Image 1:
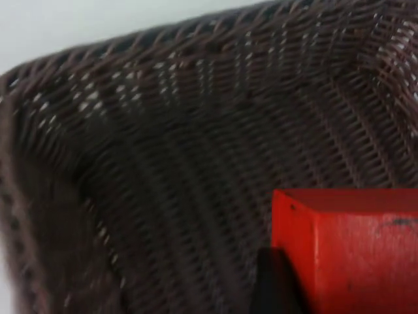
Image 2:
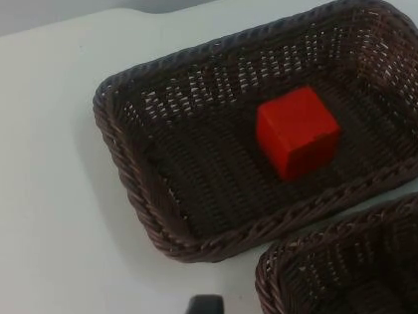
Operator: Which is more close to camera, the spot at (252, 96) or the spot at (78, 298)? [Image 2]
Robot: spot at (78, 298)
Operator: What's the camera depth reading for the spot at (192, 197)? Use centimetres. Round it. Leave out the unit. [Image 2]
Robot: 51
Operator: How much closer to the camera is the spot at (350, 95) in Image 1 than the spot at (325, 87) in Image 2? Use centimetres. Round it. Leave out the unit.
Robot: 29
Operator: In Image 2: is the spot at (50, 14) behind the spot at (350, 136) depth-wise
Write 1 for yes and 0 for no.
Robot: 1
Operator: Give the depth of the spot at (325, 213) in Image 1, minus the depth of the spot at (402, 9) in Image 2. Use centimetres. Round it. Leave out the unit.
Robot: -58
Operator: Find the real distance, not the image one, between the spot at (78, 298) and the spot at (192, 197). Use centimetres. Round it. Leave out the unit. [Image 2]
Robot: 12
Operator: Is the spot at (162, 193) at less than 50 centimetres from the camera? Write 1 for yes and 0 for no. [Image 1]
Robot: 1
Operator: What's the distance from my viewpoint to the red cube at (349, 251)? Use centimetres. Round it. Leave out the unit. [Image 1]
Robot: 8
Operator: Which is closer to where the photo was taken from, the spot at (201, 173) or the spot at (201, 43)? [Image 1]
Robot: spot at (201, 43)
